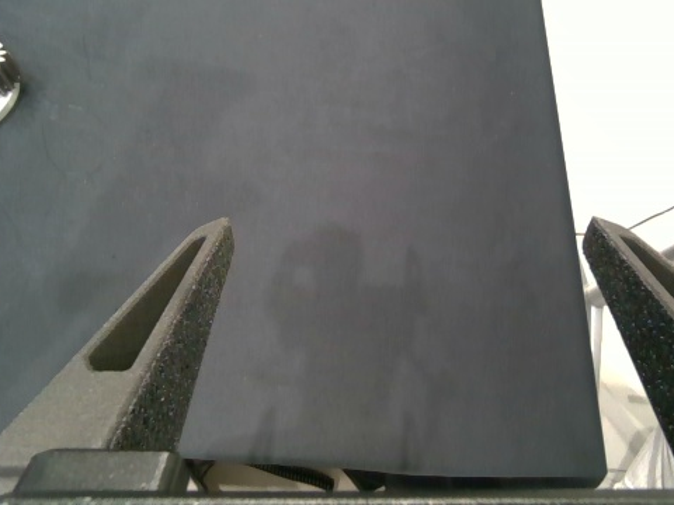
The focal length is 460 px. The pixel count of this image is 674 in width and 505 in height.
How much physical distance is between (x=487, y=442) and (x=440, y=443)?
3.9cm

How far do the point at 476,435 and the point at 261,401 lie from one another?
16.8cm

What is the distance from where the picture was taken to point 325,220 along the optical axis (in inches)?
16.18

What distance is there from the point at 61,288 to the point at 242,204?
15.4cm

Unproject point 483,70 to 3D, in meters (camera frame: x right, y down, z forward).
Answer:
(0.166, -0.205, 0.504)

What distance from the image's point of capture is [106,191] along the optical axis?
403 millimetres

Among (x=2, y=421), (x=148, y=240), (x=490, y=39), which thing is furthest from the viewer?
(x=490, y=39)

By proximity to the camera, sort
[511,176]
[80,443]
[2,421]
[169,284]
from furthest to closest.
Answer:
[511,176] → [2,421] → [169,284] → [80,443]

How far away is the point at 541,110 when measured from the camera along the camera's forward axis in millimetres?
488

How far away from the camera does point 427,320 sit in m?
0.383

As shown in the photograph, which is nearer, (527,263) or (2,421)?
(2,421)

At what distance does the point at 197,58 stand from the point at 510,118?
1.090 feet

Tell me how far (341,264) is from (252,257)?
0.076 m

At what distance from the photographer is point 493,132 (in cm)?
46.9

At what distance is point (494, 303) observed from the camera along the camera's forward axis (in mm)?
394

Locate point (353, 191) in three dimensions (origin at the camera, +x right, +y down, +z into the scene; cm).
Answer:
(1.6, -5.7, 42.5)

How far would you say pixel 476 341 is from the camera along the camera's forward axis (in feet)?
1.243

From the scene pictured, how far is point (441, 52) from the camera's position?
1.667ft

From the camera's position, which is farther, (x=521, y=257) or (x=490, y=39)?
(x=490, y=39)

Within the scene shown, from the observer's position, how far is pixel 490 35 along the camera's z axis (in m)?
0.528

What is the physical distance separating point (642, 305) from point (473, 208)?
34.8cm

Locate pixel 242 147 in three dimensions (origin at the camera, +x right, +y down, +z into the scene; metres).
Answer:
(-0.088, -0.098, 0.433)

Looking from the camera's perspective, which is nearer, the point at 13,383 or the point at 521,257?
the point at 13,383
